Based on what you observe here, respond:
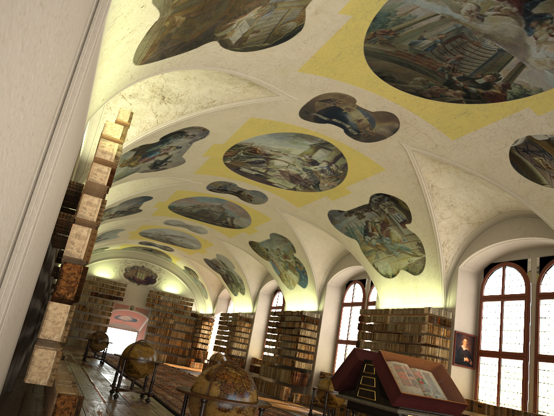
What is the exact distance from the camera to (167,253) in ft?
113

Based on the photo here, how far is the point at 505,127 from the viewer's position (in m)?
10.3

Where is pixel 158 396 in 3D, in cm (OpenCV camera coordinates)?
(-325, 492, 1320)

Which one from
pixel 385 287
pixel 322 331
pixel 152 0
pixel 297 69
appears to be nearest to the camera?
pixel 152 0

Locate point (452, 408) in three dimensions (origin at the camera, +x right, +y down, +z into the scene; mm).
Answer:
(2582, 2799, 7054)

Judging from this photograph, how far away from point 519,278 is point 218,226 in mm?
14373

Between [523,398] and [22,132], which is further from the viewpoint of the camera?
[523,398]

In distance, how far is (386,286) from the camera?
683 inches

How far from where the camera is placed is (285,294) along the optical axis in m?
24.6

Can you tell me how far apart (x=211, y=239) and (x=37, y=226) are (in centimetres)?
2335

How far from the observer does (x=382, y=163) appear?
44.1ft

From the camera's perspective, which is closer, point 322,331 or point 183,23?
point 183,23

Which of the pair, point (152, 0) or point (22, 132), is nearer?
point (22, 132)

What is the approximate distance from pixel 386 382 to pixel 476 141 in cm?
653

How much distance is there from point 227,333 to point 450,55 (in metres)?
23.3

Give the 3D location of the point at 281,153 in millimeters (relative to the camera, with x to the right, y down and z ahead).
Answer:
(123, -1952, 14517)

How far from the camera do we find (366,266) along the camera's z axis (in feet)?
59.2

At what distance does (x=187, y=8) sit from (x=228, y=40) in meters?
1.80

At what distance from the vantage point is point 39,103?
2.56 metres

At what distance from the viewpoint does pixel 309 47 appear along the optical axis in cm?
890

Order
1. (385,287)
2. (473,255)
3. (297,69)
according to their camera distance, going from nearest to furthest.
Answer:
(297,69)
(473,255)
(385,287)

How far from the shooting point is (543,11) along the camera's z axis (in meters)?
7.57

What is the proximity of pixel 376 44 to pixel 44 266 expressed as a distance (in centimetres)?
796
